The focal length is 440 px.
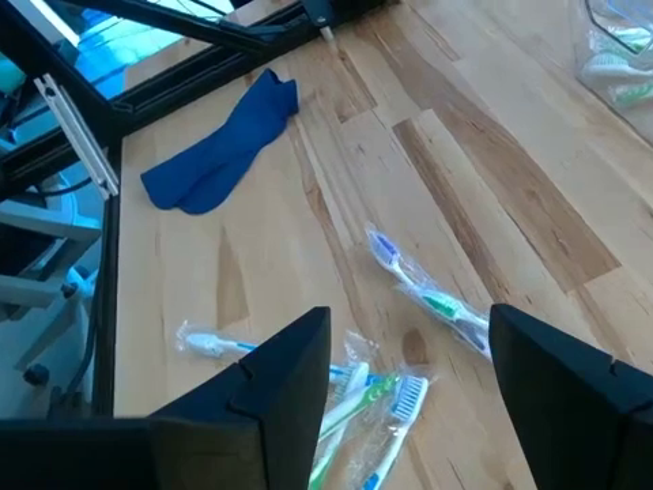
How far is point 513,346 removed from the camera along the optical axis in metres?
0.087

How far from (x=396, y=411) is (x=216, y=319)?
0.601ft

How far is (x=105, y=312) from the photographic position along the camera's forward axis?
44.8 centimetres

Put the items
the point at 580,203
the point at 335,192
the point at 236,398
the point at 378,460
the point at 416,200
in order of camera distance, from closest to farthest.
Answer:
1. the point at 236,398
2. the point at 378,460
3. the point at 580,203
4. the point at 416,200
5. the point at 335,192

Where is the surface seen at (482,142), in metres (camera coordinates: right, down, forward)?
(0.139, -0.091, 0.379)

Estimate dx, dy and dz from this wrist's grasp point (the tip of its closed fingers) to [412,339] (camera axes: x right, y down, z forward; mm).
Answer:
(39, 49, 201)

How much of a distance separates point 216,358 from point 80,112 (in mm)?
391

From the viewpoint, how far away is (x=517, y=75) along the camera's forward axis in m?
0.405

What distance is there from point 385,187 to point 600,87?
8.15 inches

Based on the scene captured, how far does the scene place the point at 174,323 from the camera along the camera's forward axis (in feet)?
1.332

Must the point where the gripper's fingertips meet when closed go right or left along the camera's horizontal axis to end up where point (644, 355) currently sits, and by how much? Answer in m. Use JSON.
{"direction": "right", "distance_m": 0.167}

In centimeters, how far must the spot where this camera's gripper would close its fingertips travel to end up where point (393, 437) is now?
19.6

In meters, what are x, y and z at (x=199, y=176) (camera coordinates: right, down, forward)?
(-0.135, -0.074, 0.490)

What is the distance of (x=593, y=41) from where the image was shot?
37.2 cm

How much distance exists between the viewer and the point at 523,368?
0.269ft

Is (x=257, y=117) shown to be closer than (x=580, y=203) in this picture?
No

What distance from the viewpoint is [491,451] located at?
0.824 ft

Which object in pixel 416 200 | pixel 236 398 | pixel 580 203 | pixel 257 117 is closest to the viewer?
pixel 236 398

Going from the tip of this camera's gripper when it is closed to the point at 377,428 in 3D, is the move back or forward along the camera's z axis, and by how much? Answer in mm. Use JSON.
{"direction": "forward", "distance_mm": 174}

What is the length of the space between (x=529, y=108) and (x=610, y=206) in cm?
12.5

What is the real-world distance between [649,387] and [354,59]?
520mm

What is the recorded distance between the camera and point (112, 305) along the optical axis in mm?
450

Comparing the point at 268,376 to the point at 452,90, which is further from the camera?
the point at 452,90

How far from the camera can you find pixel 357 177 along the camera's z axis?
0.414m

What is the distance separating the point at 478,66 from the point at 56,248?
114.5cm

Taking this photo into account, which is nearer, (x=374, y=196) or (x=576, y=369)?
(x=576, y=369)

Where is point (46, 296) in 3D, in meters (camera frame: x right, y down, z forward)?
(-0.680, 0.125, 1.155)
